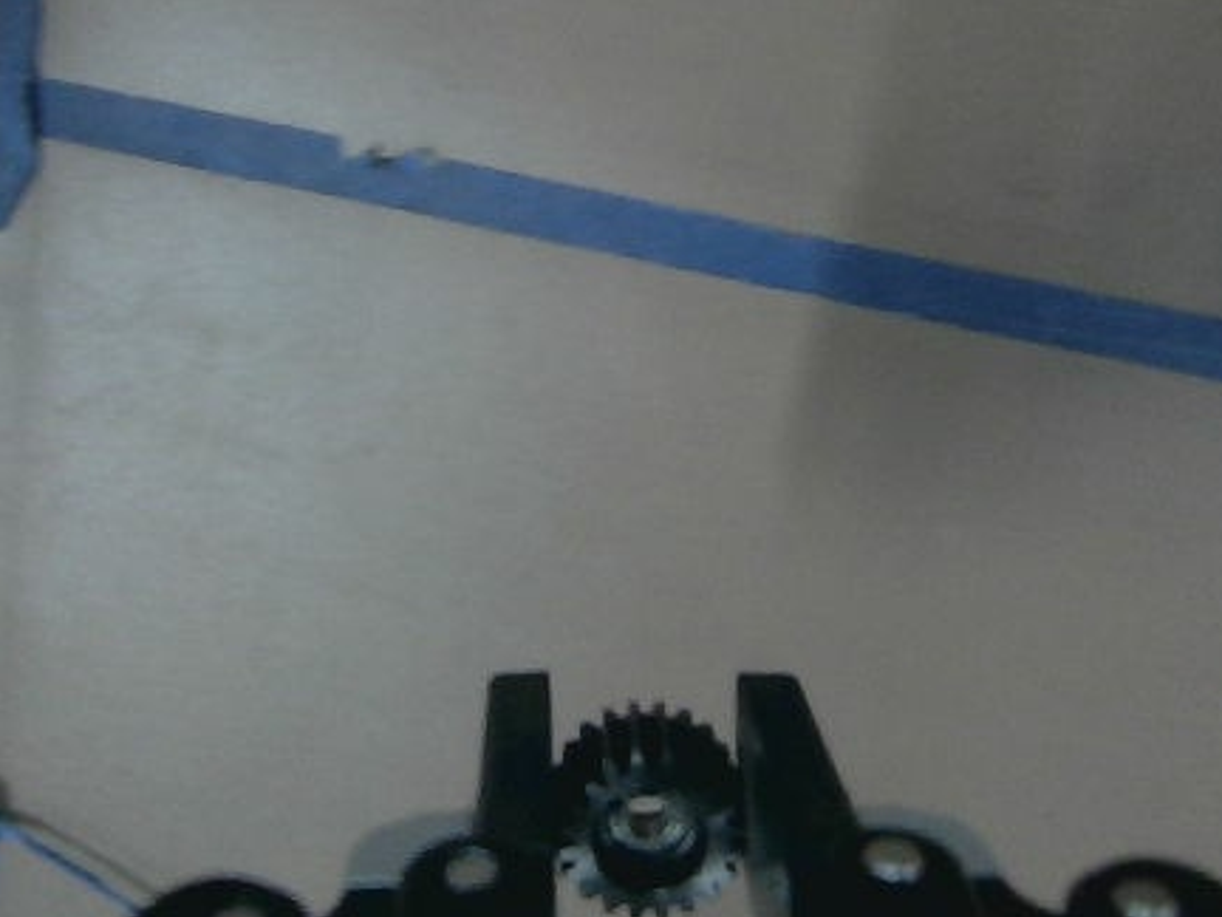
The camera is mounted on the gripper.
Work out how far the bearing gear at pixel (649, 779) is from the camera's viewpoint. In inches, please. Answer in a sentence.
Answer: The bearing gear at pixel (649, 779) lies at roughly 5.3 in from the camera.
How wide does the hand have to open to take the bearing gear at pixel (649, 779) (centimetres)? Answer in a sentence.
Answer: From the image, the width of the bearing gear at pixel (649, 779) is estimated at 1.7 cm.
